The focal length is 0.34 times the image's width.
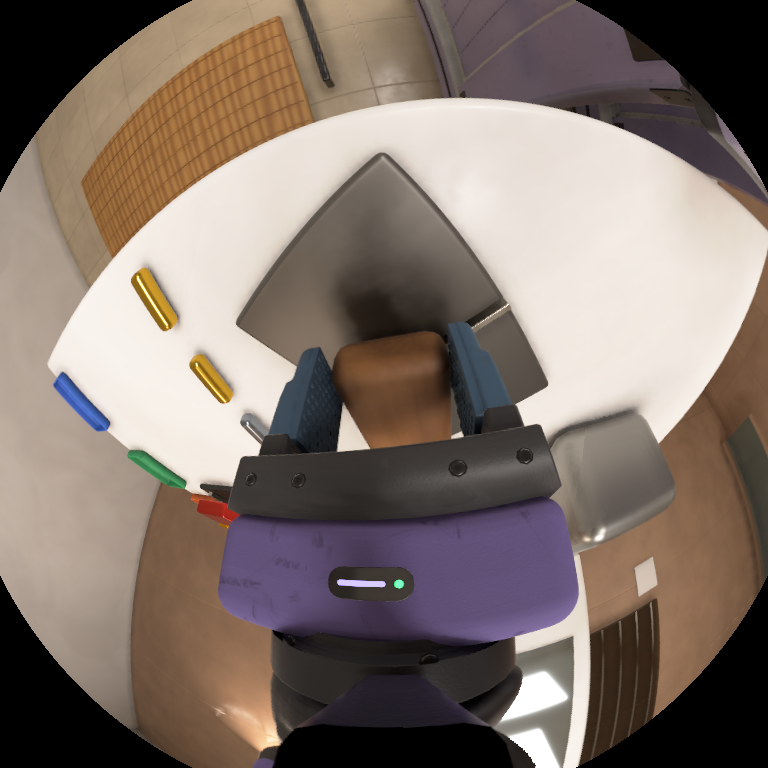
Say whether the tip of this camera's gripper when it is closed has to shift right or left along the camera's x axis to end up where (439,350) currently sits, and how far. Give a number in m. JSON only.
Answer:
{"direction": "right", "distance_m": 0.023}

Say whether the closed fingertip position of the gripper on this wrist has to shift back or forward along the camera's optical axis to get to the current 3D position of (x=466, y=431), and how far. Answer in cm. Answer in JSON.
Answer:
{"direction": "back", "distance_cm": 3.4}

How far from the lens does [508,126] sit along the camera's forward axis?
0.066 meters

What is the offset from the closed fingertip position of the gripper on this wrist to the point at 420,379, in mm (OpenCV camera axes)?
(14, 8, -13)

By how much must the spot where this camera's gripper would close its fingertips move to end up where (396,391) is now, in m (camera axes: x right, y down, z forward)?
(0.003, 0.014, -0.007)

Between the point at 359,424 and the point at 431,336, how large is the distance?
0.065 meters

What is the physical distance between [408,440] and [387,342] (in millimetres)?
68

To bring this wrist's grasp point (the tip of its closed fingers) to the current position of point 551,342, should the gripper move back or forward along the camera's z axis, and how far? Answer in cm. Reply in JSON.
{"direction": "forward", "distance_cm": 2.8}

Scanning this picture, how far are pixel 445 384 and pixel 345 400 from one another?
51 mm

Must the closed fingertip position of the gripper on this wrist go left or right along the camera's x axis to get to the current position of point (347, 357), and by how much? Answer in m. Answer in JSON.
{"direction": "left", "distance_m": 0.021}

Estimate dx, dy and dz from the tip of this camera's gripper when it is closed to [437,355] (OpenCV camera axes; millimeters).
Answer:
(21, -3, -16)

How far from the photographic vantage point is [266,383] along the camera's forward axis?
190 mm

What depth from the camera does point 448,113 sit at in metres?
0.066

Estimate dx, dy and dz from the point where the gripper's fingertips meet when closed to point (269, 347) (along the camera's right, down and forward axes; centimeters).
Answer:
(-7.6, -1.3, 2.3)

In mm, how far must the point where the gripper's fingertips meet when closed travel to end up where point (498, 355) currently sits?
78

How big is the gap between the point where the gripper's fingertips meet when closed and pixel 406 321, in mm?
29

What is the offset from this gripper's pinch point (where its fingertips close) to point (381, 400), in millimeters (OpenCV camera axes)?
(-4, 19, -1)

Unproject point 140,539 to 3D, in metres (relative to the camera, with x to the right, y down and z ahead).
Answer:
(-1.534, 0.980, 0.889)

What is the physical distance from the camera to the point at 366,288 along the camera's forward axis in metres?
0.127

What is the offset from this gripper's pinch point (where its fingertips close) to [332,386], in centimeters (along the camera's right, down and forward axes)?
(-2.9, 1.2, 0.1)
